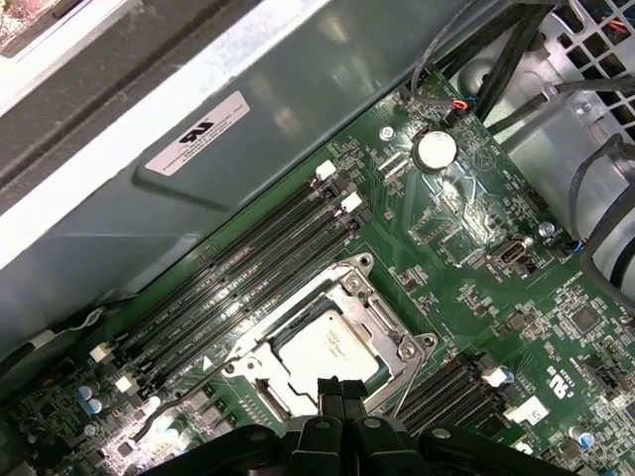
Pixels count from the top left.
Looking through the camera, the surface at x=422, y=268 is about 21.2 centimeters away.
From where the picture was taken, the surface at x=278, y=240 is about 21.0 centimeters away.
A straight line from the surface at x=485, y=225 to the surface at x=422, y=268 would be 4.1 centimeters long.
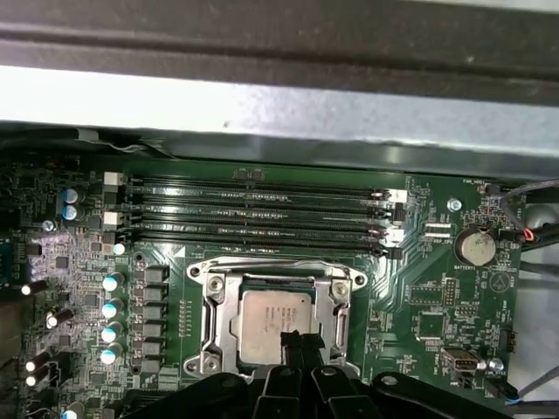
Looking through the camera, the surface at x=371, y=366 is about 20.4 centimeters away.
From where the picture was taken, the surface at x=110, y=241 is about 17.5 centimeters away.
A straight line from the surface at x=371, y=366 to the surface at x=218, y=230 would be 12.0 centimeters long.
